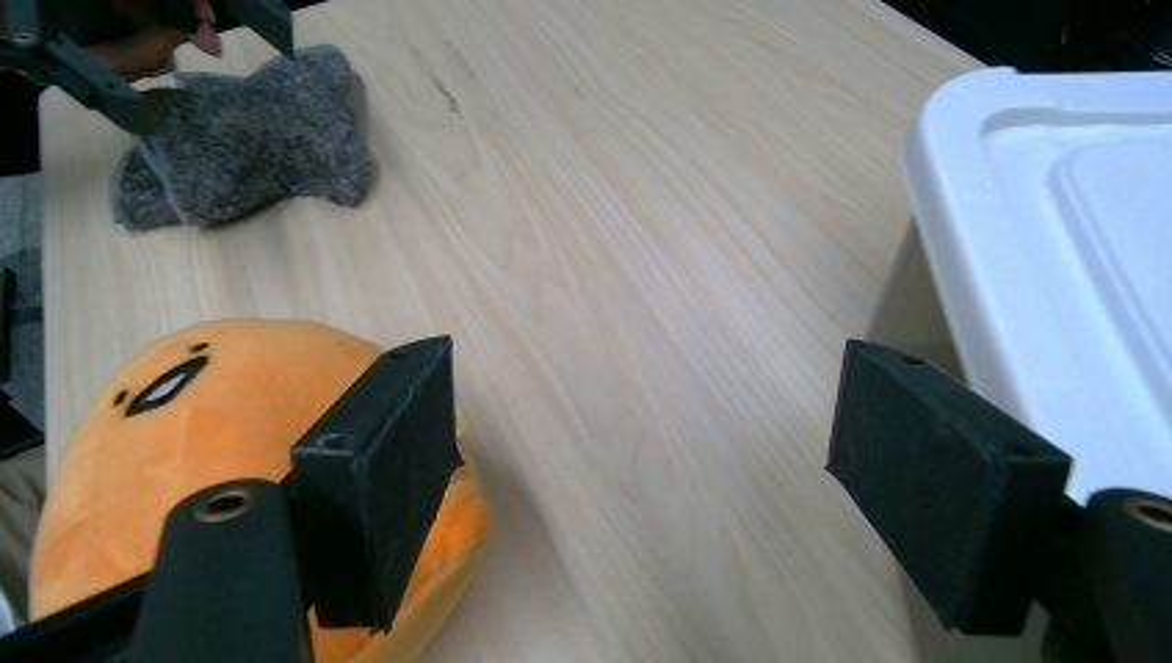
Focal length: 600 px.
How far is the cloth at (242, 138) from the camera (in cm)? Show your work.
Actual span ≈ 14.0 cm
Endpoints: (125, 155), (355, 123)
Span in the image = √((355 - 125)² + (155 - 123)²) = 232 px
Distance = focal length · actual span / span in the image = 600 · 14.0 / 232 = 36.2 cm
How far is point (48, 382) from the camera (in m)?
0.303
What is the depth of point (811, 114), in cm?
39.3
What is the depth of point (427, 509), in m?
0.084
